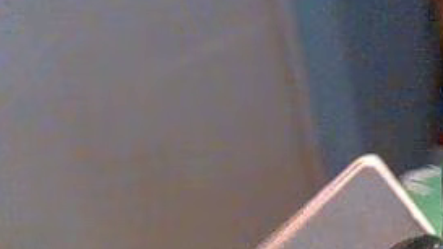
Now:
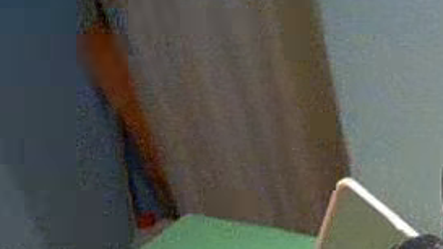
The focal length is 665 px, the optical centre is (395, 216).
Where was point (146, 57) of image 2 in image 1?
out of view
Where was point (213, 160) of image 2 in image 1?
out of view
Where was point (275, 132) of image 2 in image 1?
out of view
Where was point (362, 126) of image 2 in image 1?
out of view
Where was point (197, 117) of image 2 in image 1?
out of view
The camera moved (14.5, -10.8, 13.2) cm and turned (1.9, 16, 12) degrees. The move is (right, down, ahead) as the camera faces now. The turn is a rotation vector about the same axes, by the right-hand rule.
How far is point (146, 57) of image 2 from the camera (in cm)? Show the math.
Match in image 1: out of view, so can't triangulate
Depth by eye ≈ 90.6 cm
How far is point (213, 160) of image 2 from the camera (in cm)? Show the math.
Match in image 1: out of view, so can't triangulate
Depth by eye ≈ 94.2 cm
